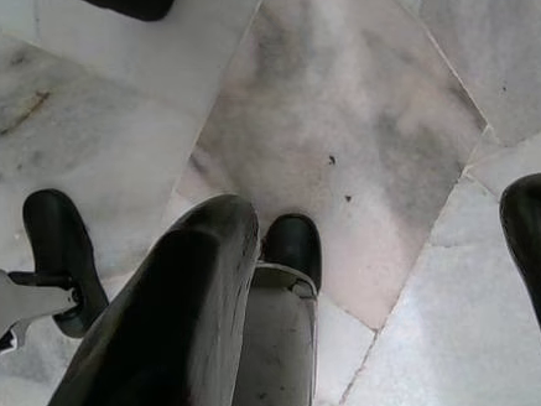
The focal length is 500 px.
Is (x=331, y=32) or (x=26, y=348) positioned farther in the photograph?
(x=26, y=348)

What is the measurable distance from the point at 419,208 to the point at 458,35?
21.2 centimetres

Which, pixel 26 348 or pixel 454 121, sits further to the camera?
pixel 26 348

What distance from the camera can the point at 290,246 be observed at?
0.583 metres

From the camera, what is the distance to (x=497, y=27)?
572mm

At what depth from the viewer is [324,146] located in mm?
603

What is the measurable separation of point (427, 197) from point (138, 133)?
365mm

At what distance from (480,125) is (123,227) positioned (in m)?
0.459

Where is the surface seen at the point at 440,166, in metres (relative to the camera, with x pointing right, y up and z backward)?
(0.207, 0.044, -0.592)

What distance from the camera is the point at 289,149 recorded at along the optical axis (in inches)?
23.91

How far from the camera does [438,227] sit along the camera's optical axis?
59.9 centimetres

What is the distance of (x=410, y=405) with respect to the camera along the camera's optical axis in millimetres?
626

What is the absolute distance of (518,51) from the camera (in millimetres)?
572

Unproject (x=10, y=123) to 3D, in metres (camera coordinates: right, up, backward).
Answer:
(-0.323, 0.099, -0.641)

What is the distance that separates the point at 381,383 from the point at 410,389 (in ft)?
0.122

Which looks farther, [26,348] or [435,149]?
[26,348]

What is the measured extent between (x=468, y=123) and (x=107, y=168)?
0.447 metres

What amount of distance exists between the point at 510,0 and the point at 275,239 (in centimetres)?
39.6

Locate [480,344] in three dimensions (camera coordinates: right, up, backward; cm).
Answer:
(26.6, -17.9, -61.0)

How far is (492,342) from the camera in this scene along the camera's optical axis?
1.996ft

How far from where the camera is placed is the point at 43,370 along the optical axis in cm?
66.9
